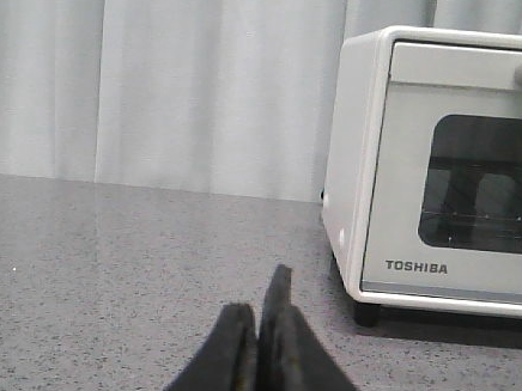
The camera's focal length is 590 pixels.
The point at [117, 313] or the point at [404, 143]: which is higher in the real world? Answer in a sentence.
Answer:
It's the point at [404, 143].
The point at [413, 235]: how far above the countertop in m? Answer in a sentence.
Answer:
It's 0.074 meters up.
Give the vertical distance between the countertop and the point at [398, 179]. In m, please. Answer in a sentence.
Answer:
Its height is 0.111 meters.
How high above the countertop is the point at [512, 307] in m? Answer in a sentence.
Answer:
It's 0.035 meters up.
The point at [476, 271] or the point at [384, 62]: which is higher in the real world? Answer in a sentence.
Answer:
The point at [384, 62] is higher.
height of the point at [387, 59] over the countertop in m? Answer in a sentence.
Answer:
It's 0.183 meters up.
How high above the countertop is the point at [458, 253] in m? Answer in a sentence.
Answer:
Its height is 0.065 meters.
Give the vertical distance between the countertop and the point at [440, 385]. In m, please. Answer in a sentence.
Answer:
Its height is 0.000 meters.
